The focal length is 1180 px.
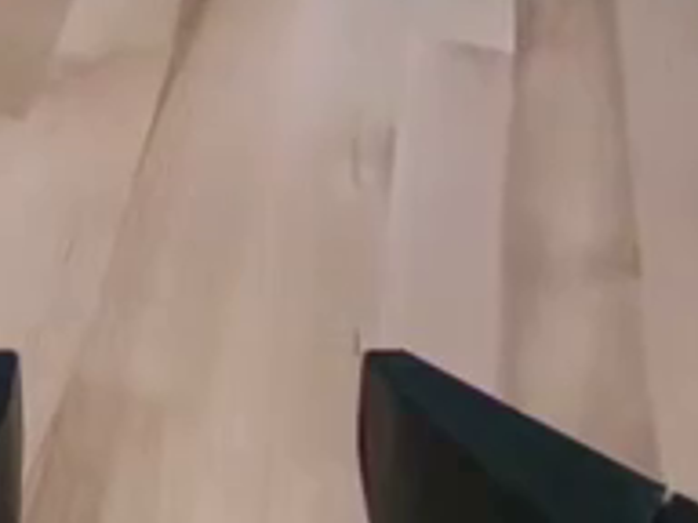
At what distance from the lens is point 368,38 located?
508mm

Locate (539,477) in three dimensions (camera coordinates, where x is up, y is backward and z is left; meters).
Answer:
(-0.014, -0.082, -0.012)

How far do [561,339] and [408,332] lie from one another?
0.174 feet

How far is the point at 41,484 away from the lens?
33.9 cm

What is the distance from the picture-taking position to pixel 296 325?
0.40 m

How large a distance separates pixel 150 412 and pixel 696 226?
22.7 cm

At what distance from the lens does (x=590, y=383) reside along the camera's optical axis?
1.367 feet

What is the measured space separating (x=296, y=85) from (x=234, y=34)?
0.121 ft

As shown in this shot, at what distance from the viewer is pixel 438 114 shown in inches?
19.14

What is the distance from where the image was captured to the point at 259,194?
1.428 ft

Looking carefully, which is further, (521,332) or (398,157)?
(398,157)

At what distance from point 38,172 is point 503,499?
14.18 inches

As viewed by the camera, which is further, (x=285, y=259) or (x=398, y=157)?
(x=398, y=157)

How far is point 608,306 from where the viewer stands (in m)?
0.44

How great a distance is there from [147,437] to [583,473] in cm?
28.8

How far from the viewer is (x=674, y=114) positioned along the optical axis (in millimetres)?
519

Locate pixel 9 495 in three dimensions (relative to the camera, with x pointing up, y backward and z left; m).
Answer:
(-0.019, -0.091, 0.027)

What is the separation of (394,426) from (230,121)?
0.37 m

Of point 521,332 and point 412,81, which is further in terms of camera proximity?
point 412,81

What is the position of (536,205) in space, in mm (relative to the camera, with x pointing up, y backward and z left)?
(22, -465, -67)

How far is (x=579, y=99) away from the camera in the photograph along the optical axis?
20.12 inches
